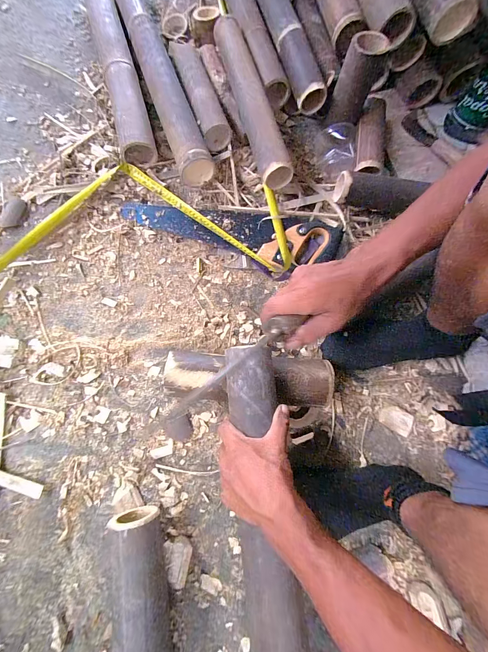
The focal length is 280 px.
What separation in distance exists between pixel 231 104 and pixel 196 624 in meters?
0.977

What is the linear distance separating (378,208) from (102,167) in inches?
24.24

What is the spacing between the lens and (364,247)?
33.9 centimetres

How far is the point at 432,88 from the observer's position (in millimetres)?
657

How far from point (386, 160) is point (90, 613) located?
0.985m

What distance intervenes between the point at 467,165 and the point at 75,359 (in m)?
0.633

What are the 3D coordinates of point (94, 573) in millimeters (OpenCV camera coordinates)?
(-236, 380, 428)

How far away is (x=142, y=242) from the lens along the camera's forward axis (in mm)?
560

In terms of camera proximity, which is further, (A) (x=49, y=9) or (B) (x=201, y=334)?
(A) (x=49, y=9)

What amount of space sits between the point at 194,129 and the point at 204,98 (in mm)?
90

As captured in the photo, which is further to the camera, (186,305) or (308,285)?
(186,305)

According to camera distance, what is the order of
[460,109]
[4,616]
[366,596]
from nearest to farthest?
[366,596] < [4,616] < [460,109]

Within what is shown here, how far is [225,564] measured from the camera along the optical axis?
0.454 metres

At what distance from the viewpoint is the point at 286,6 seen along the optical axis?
24.12 inches

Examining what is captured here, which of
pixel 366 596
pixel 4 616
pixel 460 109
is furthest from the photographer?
pixel 460 109

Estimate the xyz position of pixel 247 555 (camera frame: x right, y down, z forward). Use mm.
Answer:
(0, 305, 391)

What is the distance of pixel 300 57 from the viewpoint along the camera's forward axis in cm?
62.8

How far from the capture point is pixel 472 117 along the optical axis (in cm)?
65.3

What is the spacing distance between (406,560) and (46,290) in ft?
2.560

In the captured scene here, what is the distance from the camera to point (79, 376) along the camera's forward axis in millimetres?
485

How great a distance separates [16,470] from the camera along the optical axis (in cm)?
44.0

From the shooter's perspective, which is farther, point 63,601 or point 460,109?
point 460,109

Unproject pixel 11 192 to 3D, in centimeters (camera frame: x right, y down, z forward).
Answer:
(-50.4, -29.0, 53.9)
